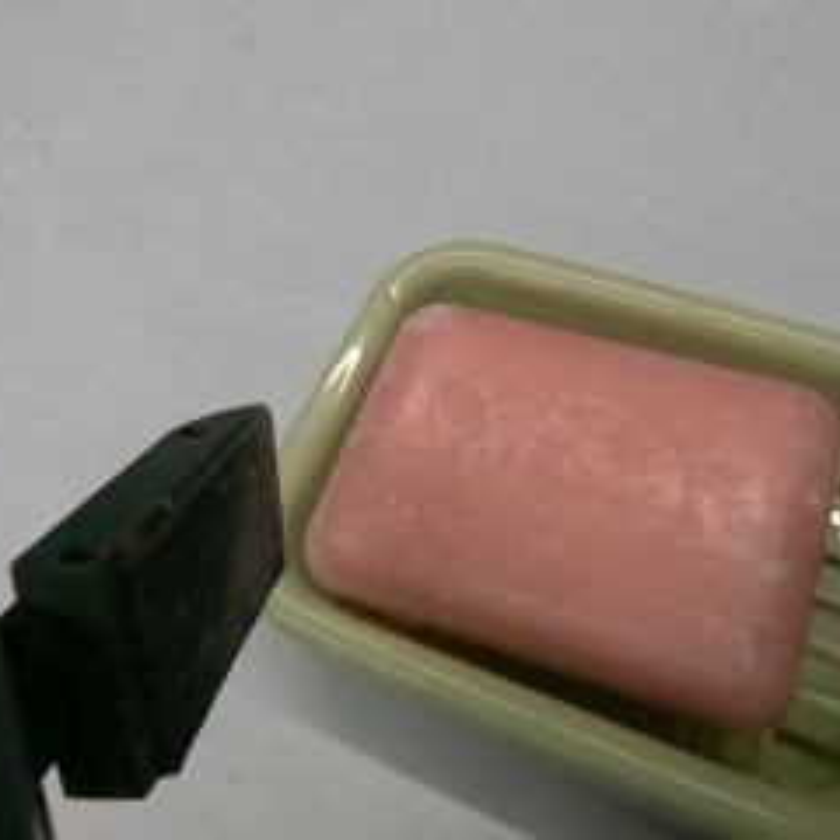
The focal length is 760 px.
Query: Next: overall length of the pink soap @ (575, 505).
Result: around 2.9 inches
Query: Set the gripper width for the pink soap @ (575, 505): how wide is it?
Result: Maybe 2.0 inches.
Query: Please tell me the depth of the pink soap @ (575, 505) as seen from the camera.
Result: The camera is 4.5 inches from the pink soap @ (575, 505).
